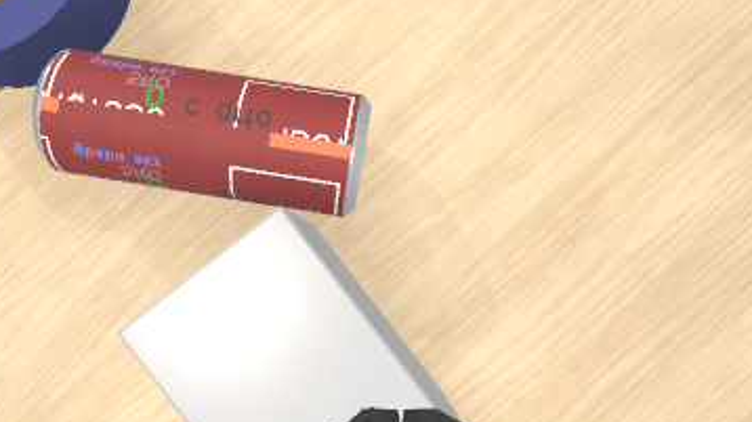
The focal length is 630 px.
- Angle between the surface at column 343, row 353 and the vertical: 90 deg
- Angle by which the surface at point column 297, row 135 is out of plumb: 87 deg
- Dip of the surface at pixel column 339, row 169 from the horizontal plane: 20 deg
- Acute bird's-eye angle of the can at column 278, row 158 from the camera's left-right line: 9 deg
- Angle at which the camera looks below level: 86 deg
